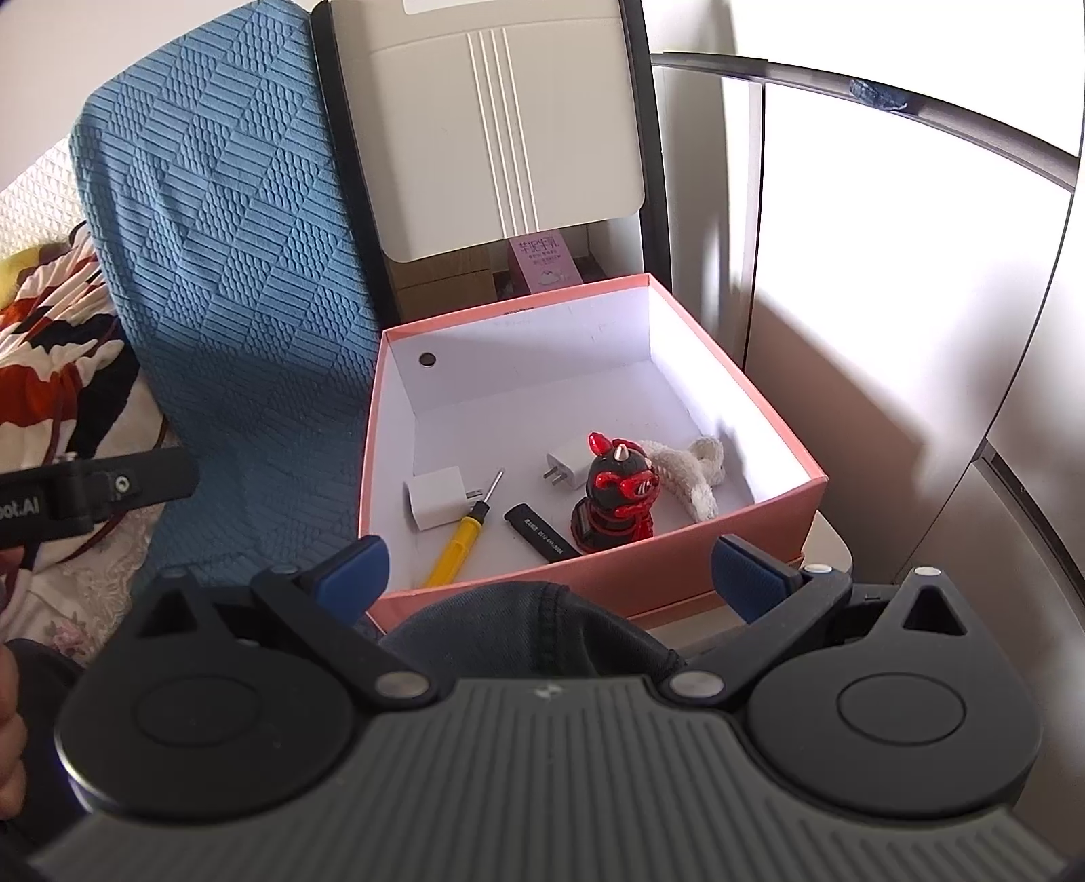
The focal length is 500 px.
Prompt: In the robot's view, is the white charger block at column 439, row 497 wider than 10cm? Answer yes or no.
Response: no

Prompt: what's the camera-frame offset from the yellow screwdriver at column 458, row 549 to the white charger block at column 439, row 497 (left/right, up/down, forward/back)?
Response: left: 1.8cm, up: 4.3cm, forward: 1.4cm

